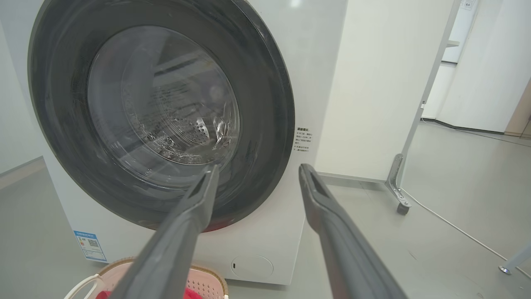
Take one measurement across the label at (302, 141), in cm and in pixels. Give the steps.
Actual span ≈ 4.6 cm
Endpoints: (301, 151), (304, 127)
Apparent span = √((304 − 301)² + (151 − 127)²) = 24 px
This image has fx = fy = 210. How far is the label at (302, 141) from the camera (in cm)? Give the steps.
Distance from the camera = focal length × actual span / apparent span = 210 × 4.6 / 24 = 40.2 cm
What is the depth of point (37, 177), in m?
1.017
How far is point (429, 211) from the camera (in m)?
1.015
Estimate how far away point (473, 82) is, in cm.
263.3
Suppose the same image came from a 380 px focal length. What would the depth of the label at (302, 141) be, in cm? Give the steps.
Distance from the camera = focal length × actual span / apparent span = 380 × 4.6 / 24 = 72.8 cm
